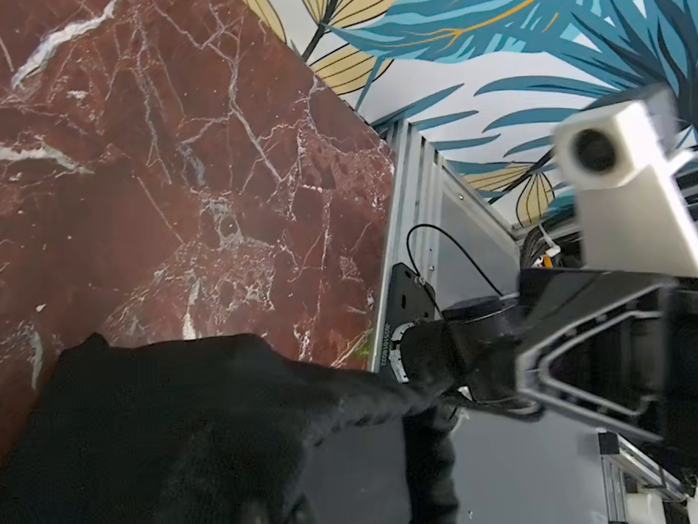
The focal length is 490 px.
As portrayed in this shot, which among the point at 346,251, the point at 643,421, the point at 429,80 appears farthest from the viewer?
the point at 429,80

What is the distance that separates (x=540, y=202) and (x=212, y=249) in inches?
22.43

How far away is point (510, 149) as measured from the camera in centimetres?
72.3

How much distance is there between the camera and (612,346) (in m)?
0.238

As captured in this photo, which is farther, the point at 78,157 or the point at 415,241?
the point at 415,241

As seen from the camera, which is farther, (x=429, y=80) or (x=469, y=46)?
(x=429, y=80)

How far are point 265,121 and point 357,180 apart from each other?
0.452ft

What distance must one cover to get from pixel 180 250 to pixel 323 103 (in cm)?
27.6

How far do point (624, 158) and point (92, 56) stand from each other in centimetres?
35.9

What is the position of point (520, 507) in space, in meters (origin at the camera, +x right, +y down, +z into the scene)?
(0.195, 0.268, 0.633)

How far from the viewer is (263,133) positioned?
48.1 centimetres

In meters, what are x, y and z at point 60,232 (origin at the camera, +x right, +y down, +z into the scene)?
(-0.195, -0.018, 0.307)

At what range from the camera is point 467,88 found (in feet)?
2.124

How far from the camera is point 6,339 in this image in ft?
0.885

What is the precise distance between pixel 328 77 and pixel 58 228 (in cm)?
44.0

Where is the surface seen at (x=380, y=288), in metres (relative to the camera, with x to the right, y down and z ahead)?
(0.030, 0.026, 0.556)

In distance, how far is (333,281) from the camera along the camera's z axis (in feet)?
1.647

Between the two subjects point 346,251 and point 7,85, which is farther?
point 346,251

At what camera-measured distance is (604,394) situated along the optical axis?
24.1cm

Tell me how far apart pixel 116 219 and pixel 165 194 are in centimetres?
4.8

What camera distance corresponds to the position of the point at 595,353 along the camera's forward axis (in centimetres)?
24.3

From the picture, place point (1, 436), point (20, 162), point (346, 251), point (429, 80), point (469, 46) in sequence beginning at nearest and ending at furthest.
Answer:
point (1, 436) < point (20, 162) < point (346, 251) < point (469, 46) < point (429, 80)

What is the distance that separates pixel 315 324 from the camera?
0.469 metres
